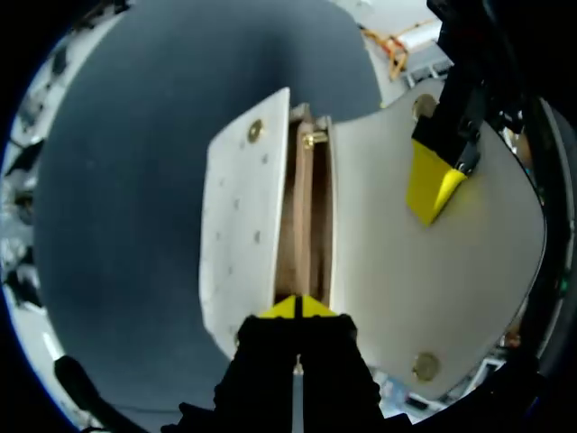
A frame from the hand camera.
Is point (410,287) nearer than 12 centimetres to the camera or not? yes
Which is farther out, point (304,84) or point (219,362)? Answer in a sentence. Of point (304,84) and point (219,362), the one sitting further away is point (304,84).
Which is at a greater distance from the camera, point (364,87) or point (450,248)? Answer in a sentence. In terms of distance to the camera, between point (364,87) and point (450,248) the larger belongs to point (364,87).
